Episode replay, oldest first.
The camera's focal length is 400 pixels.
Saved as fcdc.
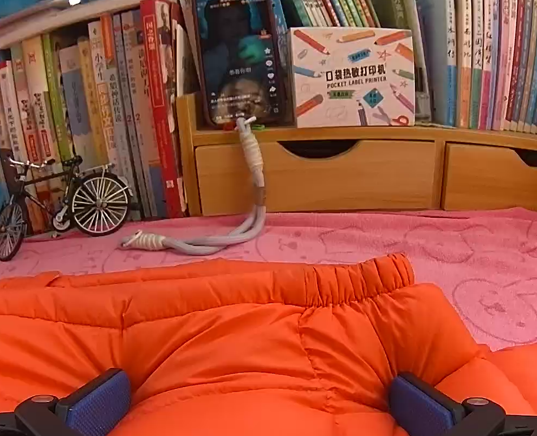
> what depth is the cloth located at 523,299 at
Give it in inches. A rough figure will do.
about 10 inches
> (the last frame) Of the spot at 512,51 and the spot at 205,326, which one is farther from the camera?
the spot at 512,51
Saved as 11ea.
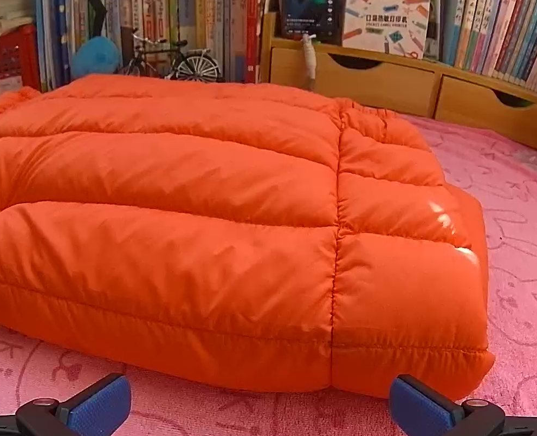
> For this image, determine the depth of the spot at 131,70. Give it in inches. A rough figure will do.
about 22 inches
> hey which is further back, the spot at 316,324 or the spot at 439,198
the spot at 439,198
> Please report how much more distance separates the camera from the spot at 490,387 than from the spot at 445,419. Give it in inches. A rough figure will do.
about 4 inches
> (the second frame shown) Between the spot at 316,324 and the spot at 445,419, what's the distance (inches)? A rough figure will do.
about 3 inches
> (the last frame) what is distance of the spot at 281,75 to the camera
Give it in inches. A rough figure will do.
about 21 inches
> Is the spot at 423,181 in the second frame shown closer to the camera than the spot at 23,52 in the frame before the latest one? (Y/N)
Y
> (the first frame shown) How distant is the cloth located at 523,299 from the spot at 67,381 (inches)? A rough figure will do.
about 11 inches
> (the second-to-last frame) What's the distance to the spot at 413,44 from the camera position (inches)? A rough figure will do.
about 15 inches
